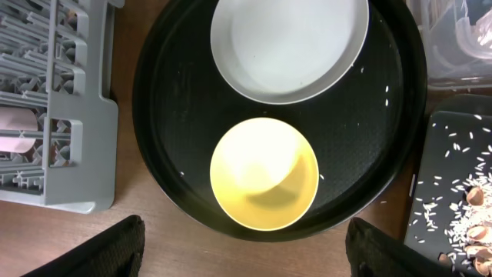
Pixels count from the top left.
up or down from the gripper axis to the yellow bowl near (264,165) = down
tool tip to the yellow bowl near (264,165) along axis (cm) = 19
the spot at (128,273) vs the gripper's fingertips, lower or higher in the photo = lower
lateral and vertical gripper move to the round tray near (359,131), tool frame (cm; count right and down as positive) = +13, +4
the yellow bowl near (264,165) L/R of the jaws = right
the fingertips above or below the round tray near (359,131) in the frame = below
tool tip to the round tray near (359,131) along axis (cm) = 19
